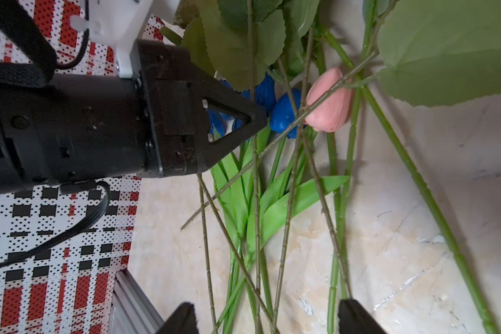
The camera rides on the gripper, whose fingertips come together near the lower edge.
The pink tulip @ x=328, y=118 is located 13.7 centimeters from the end effector's fingertips.
